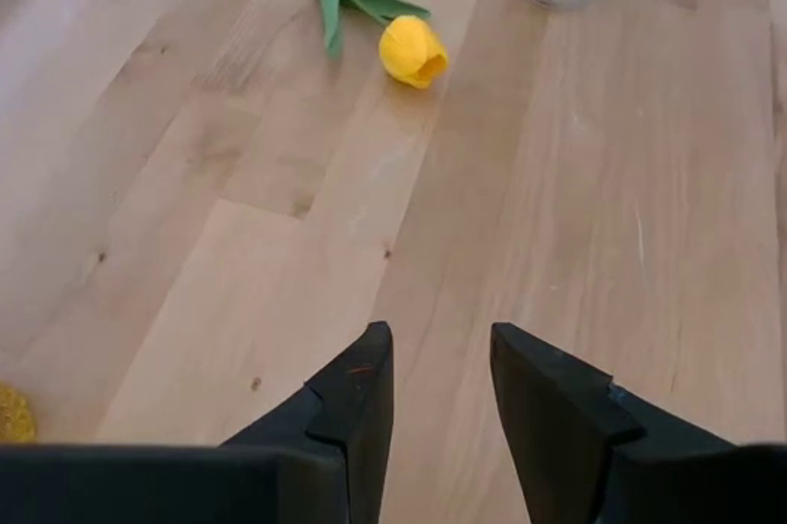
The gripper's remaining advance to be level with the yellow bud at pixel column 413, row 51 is 0.18 m.
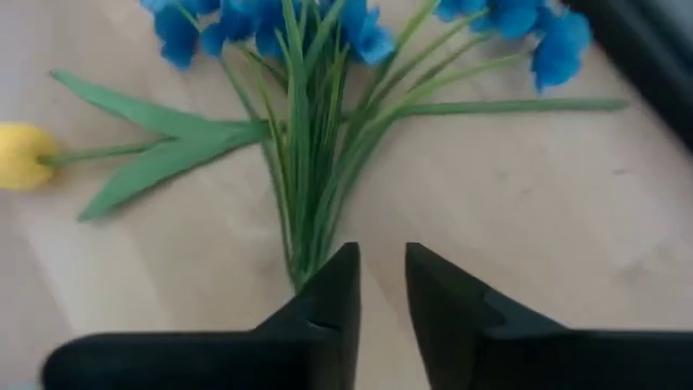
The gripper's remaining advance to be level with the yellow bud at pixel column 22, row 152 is 0.06 m.
